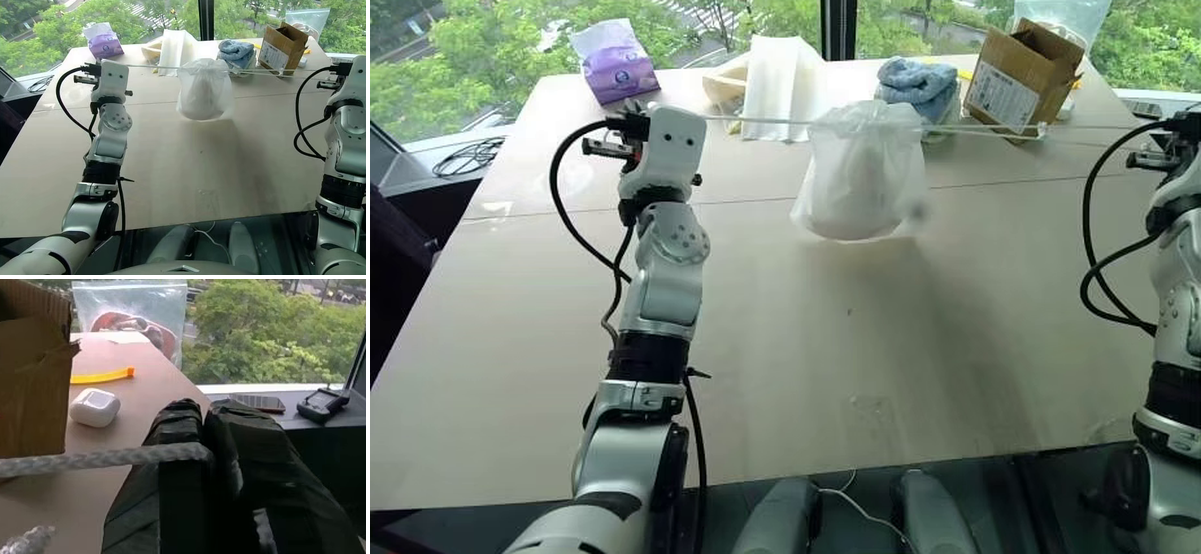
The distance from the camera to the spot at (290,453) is 7.4 centimeters.
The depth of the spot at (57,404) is 37.6 centimeters.
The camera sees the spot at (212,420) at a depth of 8.7 centimeters.
